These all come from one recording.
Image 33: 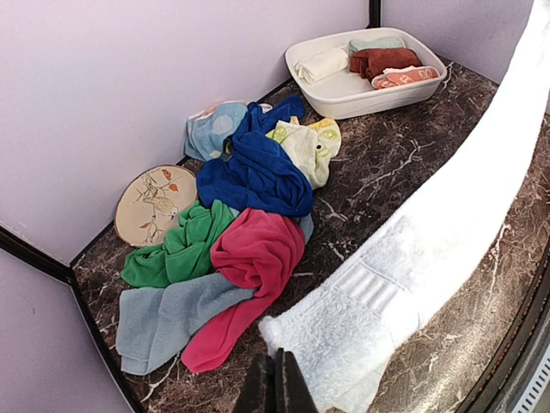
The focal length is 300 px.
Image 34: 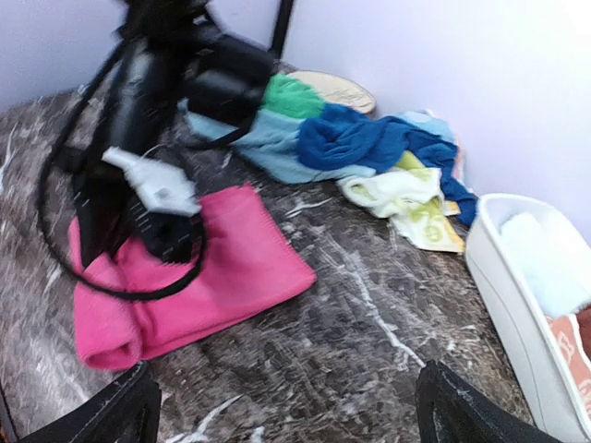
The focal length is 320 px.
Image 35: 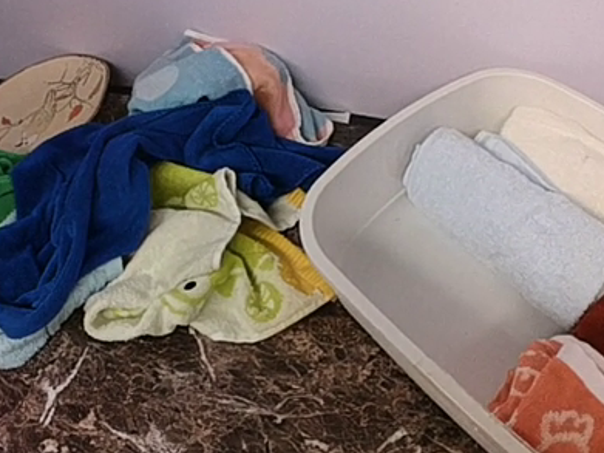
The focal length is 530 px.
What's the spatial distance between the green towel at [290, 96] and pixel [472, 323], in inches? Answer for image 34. 16.8
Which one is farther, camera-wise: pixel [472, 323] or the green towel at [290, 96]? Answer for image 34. green towel at [290, 96]
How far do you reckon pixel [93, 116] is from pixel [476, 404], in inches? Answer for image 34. 21.9
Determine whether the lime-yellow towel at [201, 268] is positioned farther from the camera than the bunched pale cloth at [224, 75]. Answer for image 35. no
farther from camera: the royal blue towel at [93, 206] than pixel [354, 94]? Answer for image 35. no
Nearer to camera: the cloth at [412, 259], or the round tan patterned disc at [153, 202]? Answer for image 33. cloth
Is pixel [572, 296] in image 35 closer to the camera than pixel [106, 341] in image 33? yes
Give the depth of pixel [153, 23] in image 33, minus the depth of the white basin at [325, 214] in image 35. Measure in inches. 3.5
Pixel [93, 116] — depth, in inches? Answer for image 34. 16.8
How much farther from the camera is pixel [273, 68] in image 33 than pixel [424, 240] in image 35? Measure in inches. 11.9
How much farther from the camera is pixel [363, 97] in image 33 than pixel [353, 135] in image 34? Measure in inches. 4.2
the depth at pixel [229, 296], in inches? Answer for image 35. 14.8
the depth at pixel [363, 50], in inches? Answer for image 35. 18.9
